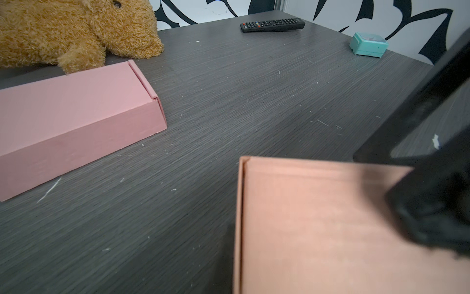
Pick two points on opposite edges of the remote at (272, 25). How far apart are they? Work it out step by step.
Real span ≈ 17.8 cm
Opposite edges: (241, 28), (304, 23)
Span in the image = √((304 - 241)² + (28 - 23)²) = 63 px
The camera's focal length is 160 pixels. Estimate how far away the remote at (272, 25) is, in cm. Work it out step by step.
Depth = focal length · real span / span in the image = 160 · 17.8 / 63 = 45.2 cm
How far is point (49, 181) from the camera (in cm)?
15.8
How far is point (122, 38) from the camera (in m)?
0.284
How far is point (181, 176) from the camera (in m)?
0.170
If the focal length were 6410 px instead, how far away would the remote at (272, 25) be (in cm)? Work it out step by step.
Depth = focal length · real span / span in the image = 6410 · 17.8 / 63 = 1811.1 cm
